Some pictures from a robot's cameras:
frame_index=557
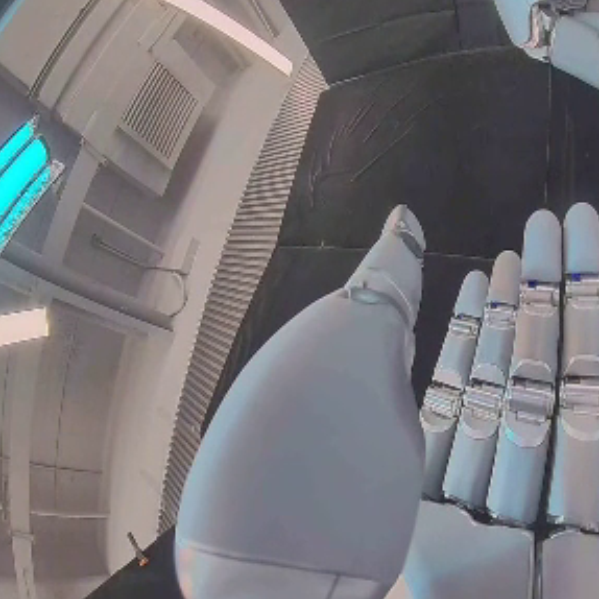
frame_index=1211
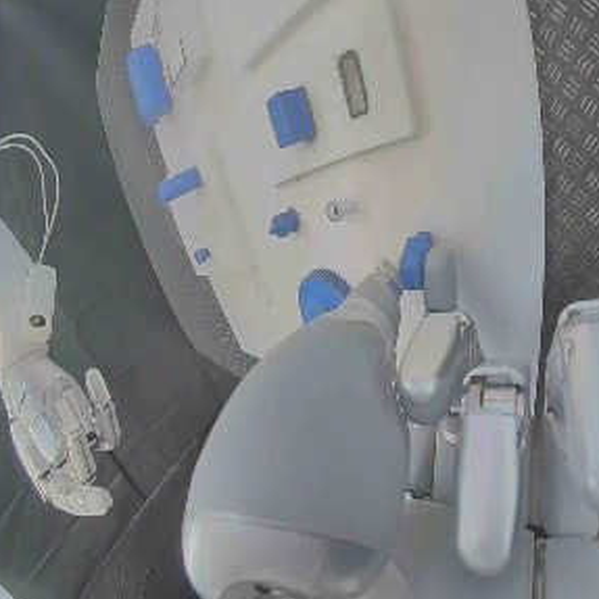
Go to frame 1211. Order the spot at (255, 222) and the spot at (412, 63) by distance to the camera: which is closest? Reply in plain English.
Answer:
The spot at (412, 63), I think.
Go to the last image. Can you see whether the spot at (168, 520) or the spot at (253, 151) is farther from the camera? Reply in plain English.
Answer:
The spot at (168, 520) is farther.
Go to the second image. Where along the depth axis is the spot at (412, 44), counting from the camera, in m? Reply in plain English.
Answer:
0.094m.
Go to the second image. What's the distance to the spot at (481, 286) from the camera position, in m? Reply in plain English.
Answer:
Maybe 0.116m.
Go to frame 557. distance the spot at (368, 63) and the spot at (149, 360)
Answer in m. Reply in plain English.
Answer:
Roughly 1.875m.
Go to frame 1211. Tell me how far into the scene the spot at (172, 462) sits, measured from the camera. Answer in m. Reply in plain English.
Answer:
That's 1.192m.
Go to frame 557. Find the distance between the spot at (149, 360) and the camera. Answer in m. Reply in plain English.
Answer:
The depth is 1.808m.
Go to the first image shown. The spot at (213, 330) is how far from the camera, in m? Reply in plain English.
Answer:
Close to 1.375m.
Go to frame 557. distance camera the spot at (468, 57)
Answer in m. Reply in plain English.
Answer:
Around 0.850m.
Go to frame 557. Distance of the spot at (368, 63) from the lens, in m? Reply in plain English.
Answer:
Roughly 1.171m.
